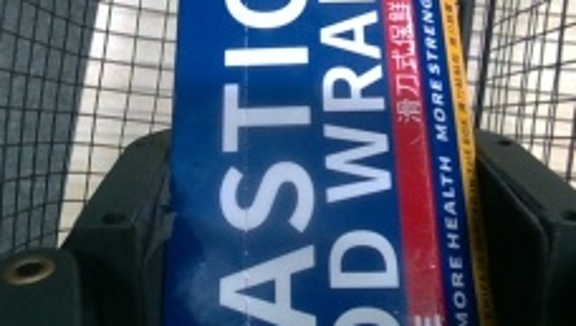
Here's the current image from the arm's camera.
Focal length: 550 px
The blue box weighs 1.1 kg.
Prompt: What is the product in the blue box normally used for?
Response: Covering and storing food

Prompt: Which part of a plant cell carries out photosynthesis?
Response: The chloroplast

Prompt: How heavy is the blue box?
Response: The blue box weighs 1.1 kg.

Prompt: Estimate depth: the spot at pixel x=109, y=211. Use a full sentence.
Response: The spot at pixel x=109, y=211 is at a depth of 7.6 centimeters.

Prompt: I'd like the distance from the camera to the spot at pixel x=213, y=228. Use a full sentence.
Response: The distance from the camera to the spot at pixel x=213, y=228 comes out to 8.5 centimeters.

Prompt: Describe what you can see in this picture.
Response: A blue box with large white letters, a red stripe and a yellow edge fills the middle of the view. Dark gripper parts are on either side of it. Behind them is a black wire grid with a pale surface showing through.

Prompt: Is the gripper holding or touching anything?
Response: A blue box with large white lettering sits between the dark gripper parts, though it's hard to tell whether they are gripping it.

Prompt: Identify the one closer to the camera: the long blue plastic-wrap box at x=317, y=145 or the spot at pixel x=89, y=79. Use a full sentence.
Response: Depth-wise, of the long blue plastic-wrap box at x=317, y=145 and the spot at pixel x=89, y=79, the nearer is the long blue plastic-wrap box at x=317, y=145.

